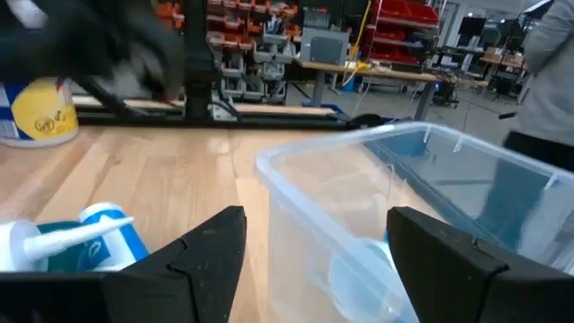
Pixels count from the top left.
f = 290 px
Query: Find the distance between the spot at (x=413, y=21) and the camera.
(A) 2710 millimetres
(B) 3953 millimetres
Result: B
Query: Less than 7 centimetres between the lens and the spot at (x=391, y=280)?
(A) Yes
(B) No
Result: B
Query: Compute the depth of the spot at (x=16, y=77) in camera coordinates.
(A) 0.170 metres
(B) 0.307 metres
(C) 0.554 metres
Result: A
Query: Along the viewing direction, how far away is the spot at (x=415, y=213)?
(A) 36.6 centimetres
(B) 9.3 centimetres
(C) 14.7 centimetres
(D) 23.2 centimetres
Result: B
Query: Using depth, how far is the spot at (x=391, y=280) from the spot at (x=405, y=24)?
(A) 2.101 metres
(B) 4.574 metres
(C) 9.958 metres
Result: B
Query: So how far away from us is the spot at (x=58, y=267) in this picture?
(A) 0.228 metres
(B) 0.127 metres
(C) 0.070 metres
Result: A
